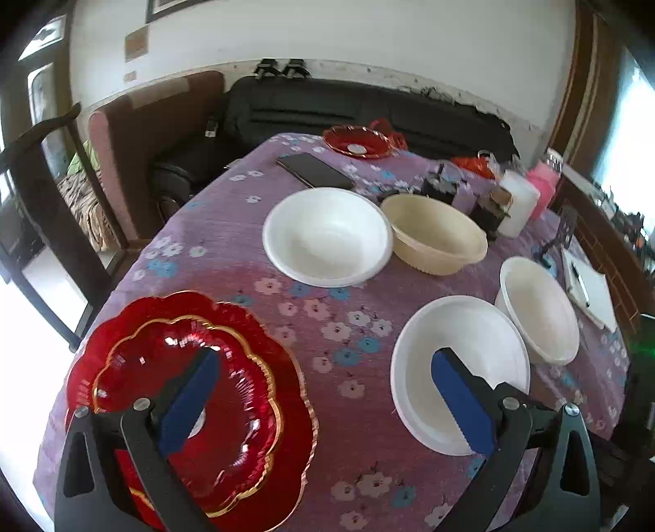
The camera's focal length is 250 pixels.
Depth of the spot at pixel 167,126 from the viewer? roughly 94.5 centimeters
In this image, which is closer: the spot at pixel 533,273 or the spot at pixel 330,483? the spot at pixel 330,483
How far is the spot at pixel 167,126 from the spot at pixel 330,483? roughly 149.0 centimeters
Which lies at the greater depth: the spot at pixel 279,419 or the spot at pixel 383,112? the spot at pixel 383,112
